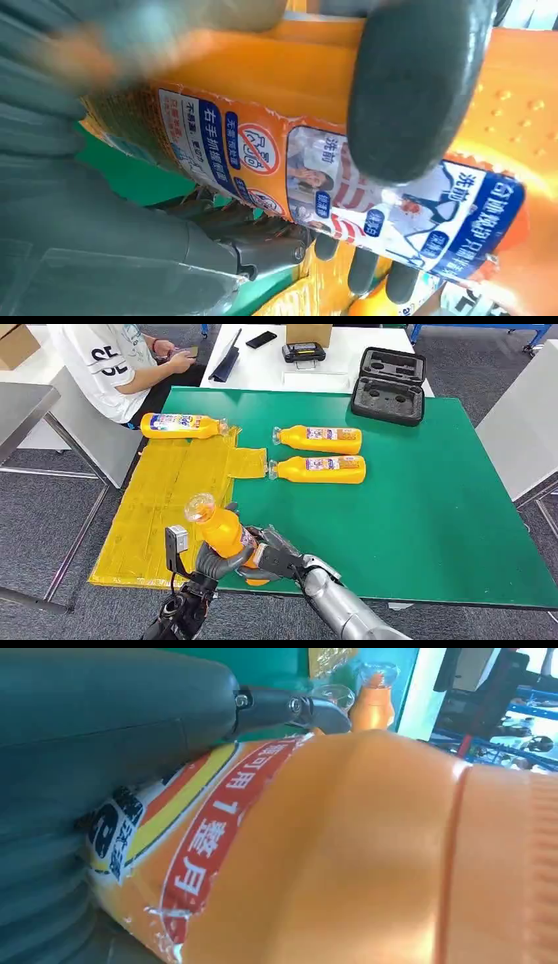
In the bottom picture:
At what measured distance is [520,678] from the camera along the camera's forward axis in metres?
1.17

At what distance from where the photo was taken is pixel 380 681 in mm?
419

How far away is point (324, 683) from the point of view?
365 millimetres

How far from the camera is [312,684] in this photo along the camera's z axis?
1.127 feet
